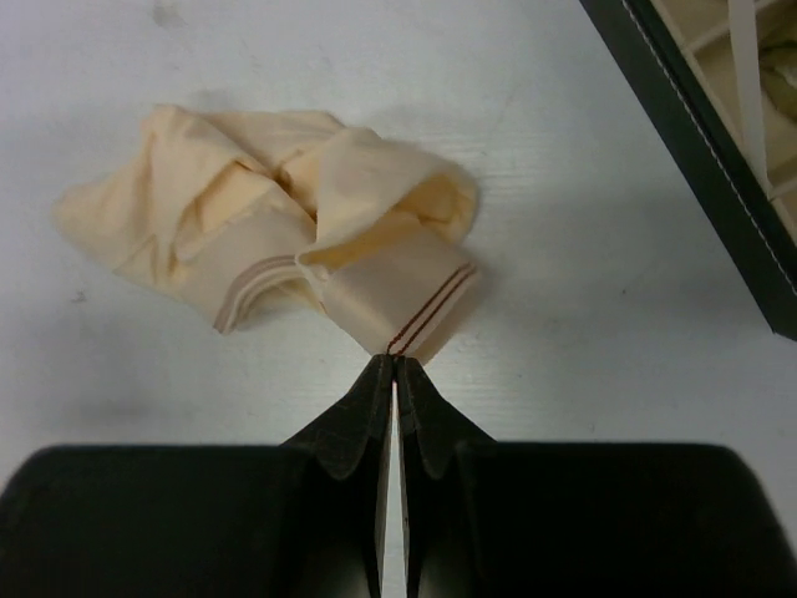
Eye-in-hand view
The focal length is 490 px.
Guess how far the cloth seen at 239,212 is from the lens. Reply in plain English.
Approximately 221 mm.
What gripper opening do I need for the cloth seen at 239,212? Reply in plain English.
Probably around 103 mm.
